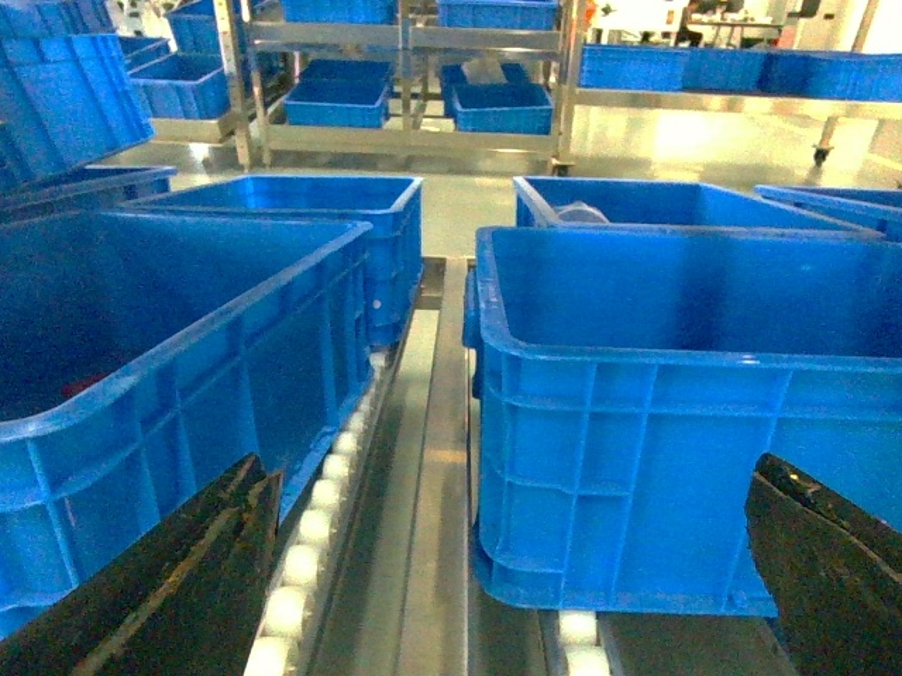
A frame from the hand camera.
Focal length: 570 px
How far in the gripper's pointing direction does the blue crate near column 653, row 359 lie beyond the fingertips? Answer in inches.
5.5 in.
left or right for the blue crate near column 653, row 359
Right.
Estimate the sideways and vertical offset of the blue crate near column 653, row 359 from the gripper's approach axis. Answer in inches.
Right by 3.0 in, down by 2.4 in.
